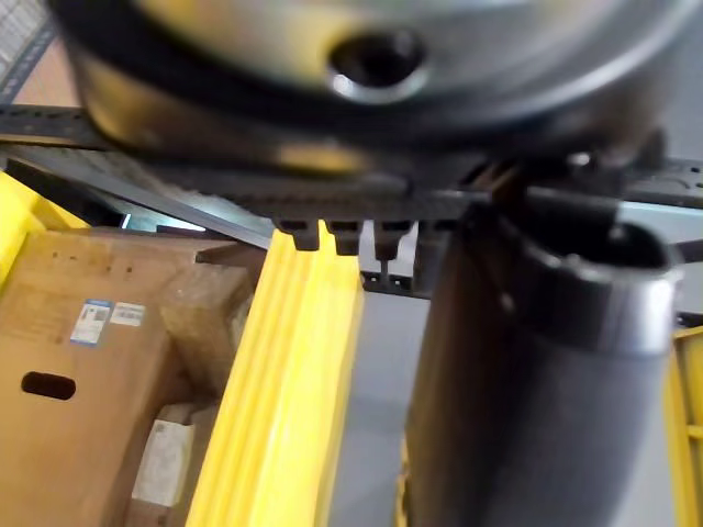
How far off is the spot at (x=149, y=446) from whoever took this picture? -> 414 mm
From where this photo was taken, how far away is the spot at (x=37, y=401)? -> 465 mm
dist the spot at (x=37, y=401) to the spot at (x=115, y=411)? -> 134 mm
